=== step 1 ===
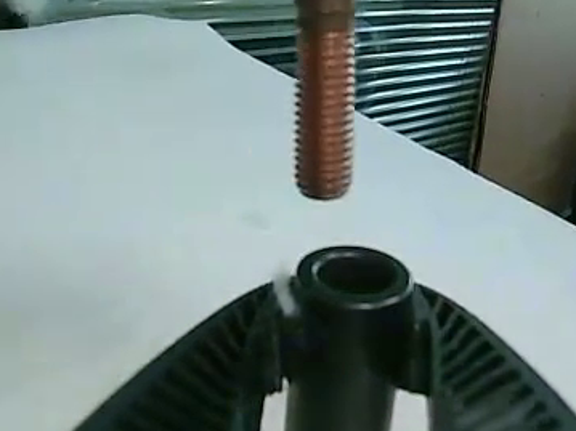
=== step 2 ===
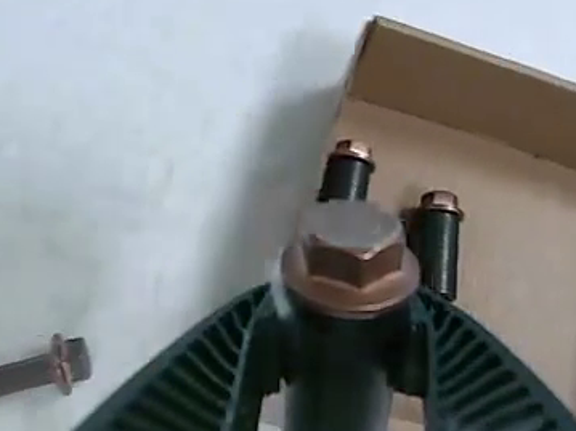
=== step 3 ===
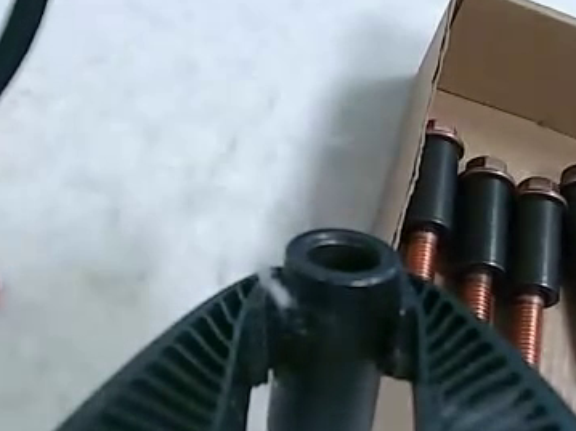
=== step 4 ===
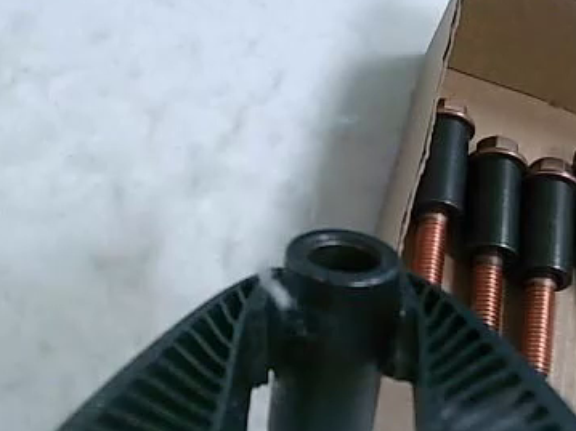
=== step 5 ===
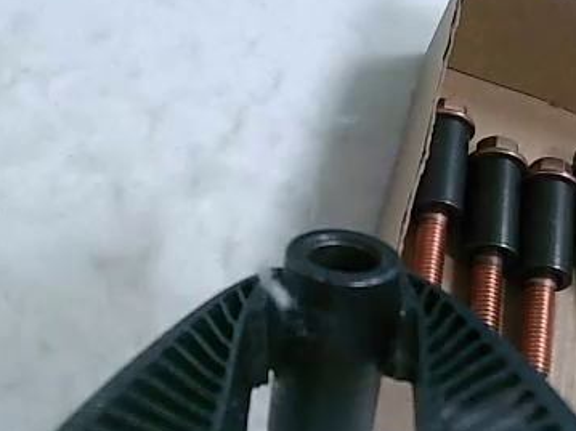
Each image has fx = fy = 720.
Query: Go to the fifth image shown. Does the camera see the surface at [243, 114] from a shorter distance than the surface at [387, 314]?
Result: no
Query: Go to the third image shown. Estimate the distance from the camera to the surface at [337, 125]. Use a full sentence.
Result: The distance between the lens and the surface at [337, 125] is 258 millimetres.
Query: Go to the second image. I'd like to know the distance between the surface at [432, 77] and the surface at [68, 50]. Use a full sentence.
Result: As the crow flies, the surface at [432, 77] to the surface at [68, 50] is 147 millimetres.
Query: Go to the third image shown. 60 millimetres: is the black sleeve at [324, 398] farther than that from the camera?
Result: yes
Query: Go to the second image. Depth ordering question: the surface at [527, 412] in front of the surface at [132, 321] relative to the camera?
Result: yes
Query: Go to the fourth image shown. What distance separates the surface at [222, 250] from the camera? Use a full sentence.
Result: From the lens, the surface at [222, 250] is about 217 millimetres away.
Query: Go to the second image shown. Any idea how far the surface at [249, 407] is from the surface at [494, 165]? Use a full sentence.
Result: The real-world distance between the surface at [249, 407] and the surface at [494, 165] is approximately 226 millimetres.
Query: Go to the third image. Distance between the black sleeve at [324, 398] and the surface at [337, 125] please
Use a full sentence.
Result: The distance from the black sleeve at [324, 398] to the surface at [337, 125] is 146 millimetres.
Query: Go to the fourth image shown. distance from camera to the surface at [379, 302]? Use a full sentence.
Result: The range from the camera to the surface at [379, 302] is 120 millimetres.
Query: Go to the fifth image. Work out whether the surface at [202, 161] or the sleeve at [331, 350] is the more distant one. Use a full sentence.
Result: For the surface at [202, 161] versus the sleeve at [331, 350], the deeper object is the surface at [202, 161].
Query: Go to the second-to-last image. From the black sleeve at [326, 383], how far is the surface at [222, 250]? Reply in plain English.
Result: Straight-line distance, the black sleeve at [326, 383] to the surface at [222, 250]: 96 millimetres.
